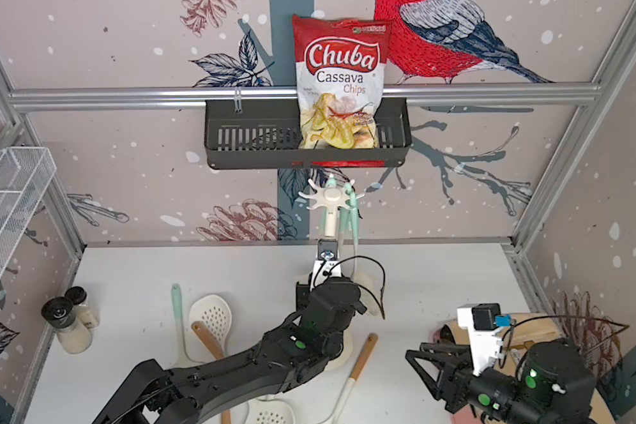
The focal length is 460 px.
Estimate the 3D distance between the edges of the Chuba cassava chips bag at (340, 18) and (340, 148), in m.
0.230
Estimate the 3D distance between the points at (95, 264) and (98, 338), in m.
0.258
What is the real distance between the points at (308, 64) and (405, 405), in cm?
68.0
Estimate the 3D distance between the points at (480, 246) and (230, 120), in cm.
73.7
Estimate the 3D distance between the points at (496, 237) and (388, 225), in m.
0.305
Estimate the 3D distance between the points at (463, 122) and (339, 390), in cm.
65.9
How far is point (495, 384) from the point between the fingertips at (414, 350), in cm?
13.0
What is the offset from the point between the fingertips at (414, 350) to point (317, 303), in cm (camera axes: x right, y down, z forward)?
-15.2, -7.5, -6.5
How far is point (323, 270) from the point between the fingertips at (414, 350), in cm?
18.4
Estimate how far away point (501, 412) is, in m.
0.591
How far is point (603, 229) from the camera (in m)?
0.963
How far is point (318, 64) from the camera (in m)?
0.834
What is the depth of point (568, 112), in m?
1.018
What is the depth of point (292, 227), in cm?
124.9
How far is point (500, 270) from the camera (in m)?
1.176
